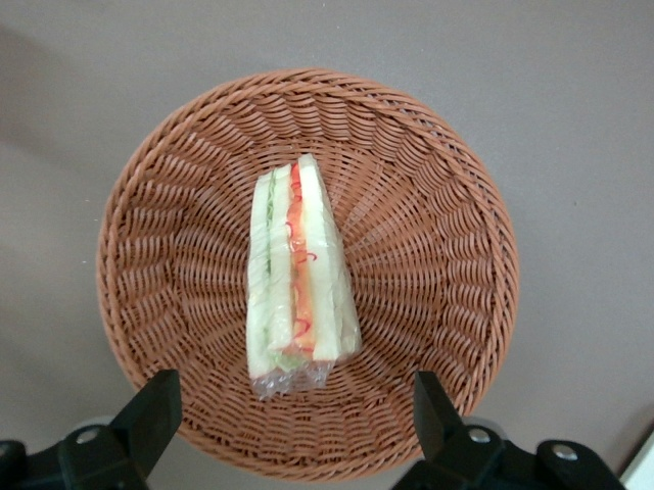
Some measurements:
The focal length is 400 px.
- For the TCP to reach the basket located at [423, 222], what translation is needed in the TCP frame? Answer in cm. No need to be exact. Write numbers in words.
- right eight centimetres; up five centimetres; forward fifteen centimetres
